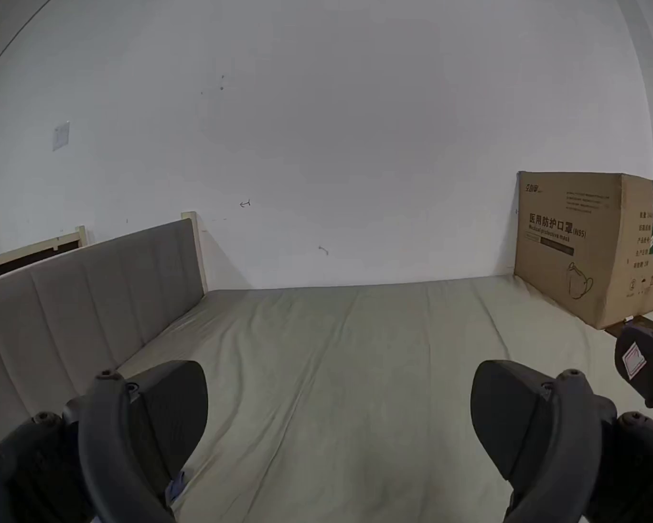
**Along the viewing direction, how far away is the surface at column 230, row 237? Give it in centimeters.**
117.4 centimeters or so.

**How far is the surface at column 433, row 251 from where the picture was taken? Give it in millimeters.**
I'd say 1123 millimeters.

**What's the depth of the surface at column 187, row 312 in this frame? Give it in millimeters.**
Maybe 1015 millimeters.

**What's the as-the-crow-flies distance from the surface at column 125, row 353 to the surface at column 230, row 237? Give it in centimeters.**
They're about 67.3 centimeters apart.

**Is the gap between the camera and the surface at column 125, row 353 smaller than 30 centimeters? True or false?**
False

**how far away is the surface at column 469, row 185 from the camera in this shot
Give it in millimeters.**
1029 millimeters, roughly.

